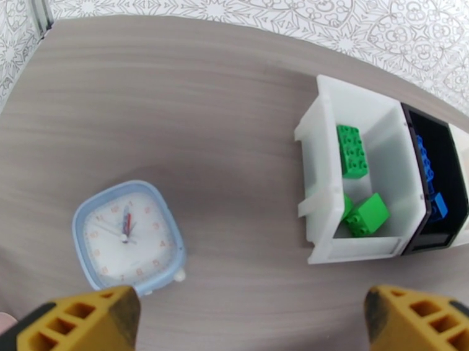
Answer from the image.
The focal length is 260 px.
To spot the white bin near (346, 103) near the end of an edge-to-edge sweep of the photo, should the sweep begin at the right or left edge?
left
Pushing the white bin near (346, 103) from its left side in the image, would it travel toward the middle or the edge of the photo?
the edge
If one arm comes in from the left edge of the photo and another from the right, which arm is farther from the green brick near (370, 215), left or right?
left
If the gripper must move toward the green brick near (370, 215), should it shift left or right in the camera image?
right
